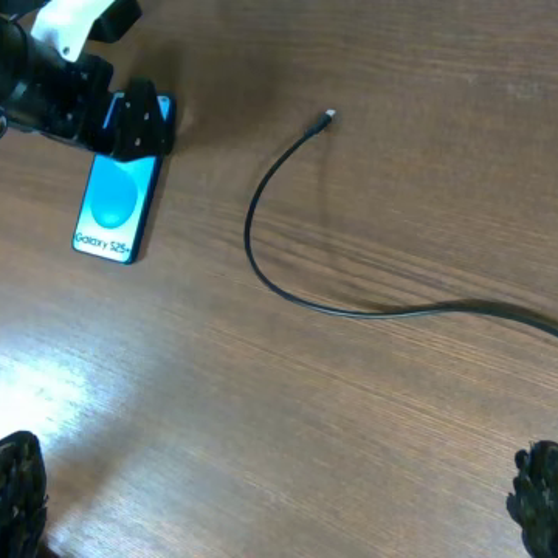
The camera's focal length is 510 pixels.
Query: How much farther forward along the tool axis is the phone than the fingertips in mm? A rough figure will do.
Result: 384 mm
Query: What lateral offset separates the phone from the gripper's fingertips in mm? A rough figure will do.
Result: left: 155 mm
